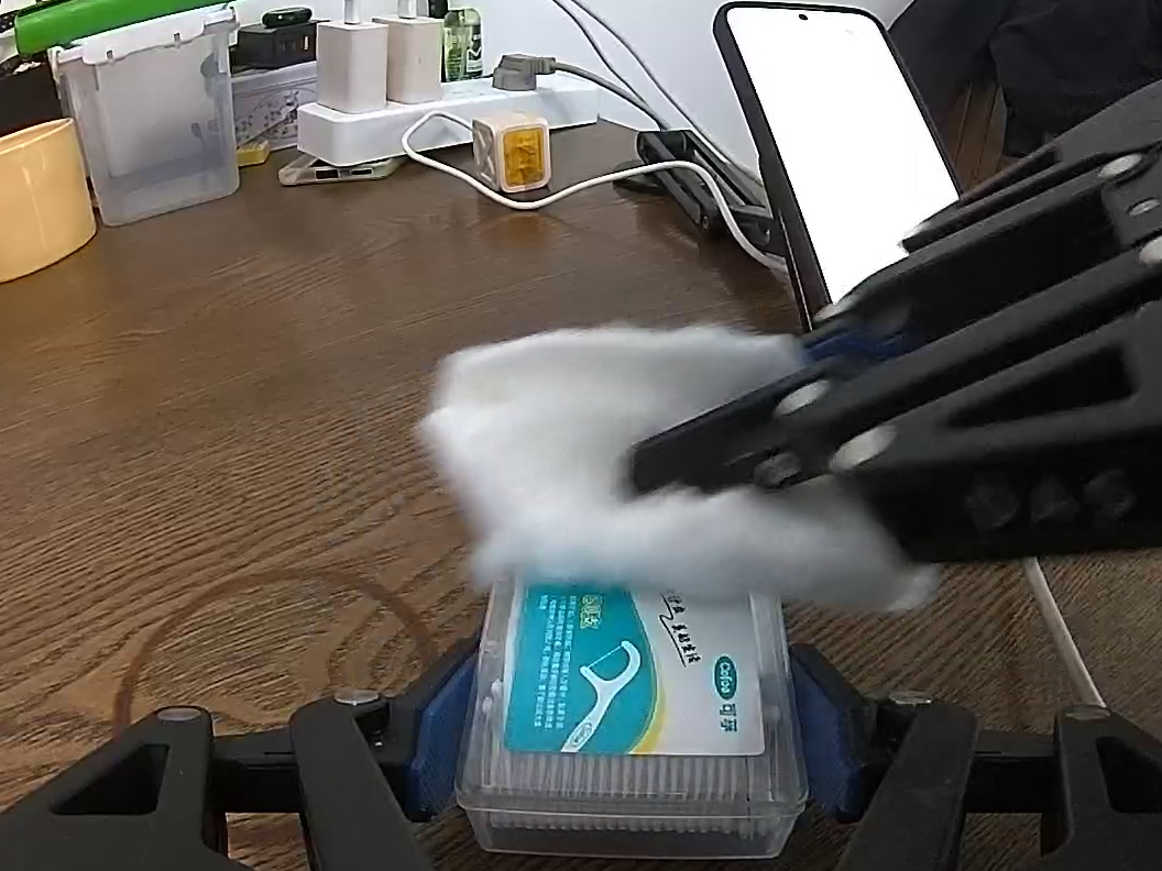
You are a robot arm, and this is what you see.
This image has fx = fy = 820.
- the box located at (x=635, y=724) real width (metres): 0.047
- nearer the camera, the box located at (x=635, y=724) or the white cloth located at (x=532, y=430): box
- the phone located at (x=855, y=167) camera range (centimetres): 25.6
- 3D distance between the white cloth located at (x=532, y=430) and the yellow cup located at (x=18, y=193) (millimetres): 399
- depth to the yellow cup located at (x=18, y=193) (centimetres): 33.5
